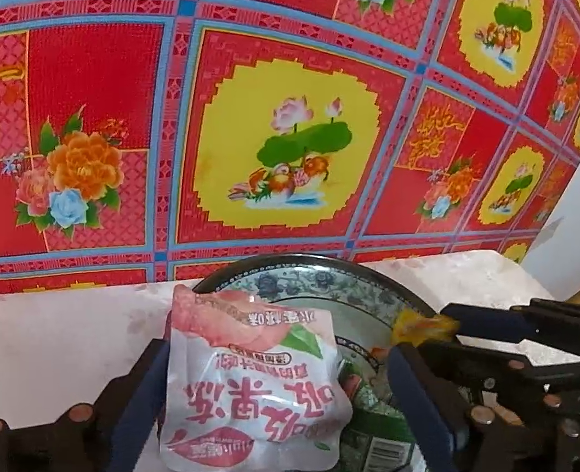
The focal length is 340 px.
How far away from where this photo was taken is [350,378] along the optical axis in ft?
0.408

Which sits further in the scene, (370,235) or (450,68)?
(370,235)

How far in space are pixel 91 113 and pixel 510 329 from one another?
0.248m

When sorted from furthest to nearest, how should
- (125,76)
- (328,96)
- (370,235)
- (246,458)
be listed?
(370,235) > (328,96) > (125,76) > (246,458)

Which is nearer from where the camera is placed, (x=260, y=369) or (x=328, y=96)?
(x=260, y=369)

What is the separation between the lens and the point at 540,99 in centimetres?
25.1

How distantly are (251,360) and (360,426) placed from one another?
0.050 m

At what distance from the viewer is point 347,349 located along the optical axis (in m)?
0.185

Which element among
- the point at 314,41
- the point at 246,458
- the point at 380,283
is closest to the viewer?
the point at 246,458

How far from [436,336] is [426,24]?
0.187 m

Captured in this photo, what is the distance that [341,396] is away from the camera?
4.50 inches

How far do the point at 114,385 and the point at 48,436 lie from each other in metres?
0.027

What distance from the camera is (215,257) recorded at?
22.3 centimetres

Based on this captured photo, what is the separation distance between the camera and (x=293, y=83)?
168mm

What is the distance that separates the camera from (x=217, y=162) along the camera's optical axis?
181 mm

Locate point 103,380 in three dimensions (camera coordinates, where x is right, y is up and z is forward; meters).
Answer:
(-0.089, -0.068, 0.132)

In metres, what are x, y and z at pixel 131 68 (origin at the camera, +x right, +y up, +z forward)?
(-0.072, 0.078, 0.129)

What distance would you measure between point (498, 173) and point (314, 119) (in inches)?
9.17

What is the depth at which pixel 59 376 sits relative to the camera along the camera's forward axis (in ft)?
0.407

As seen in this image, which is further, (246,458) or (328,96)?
(328,96)

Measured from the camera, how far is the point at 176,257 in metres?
0.209

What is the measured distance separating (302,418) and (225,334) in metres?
0.042

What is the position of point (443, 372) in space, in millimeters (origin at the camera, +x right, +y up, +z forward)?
(70, -60, 131)
